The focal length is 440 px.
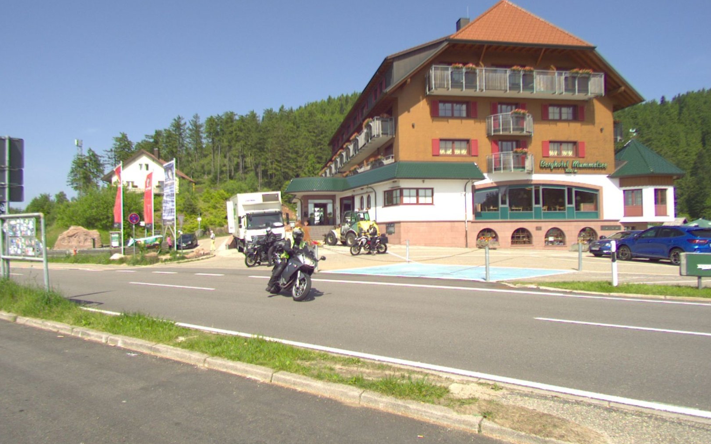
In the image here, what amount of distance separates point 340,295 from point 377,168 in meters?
26.5

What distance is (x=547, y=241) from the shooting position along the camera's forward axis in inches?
1421

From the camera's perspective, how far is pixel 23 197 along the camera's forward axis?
28.7 ft

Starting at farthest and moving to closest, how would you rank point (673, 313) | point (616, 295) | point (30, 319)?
point (616, 295) → point (673, 313) → point (30, 319)

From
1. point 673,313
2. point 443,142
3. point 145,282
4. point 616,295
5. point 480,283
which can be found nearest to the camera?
point 673,313

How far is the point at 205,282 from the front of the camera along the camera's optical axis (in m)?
13.9

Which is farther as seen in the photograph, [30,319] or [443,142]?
[443,142]

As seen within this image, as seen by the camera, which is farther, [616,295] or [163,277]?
[163,277]

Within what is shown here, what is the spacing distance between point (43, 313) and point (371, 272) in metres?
11.3

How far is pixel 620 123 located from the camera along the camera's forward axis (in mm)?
38156

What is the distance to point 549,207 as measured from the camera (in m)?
41.9

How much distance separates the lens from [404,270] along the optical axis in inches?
680

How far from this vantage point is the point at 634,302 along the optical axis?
9007 millimetres

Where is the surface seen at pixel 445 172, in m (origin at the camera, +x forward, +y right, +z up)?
(32.20, 6.48, 3.46)

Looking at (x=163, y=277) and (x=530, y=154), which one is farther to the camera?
(x=530, y=154)

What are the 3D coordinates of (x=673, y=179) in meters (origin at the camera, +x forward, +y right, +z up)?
(36.61, 25.37, 3.27)

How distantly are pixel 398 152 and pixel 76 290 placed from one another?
25.2m

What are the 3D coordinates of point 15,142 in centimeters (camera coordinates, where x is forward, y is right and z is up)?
(855, -690, 157)

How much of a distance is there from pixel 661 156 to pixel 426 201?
67.6ft

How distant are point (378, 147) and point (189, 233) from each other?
3016 cm

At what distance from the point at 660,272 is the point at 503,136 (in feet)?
69.6

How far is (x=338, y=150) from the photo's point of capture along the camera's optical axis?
52061 mm

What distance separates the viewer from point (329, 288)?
11.9 meters
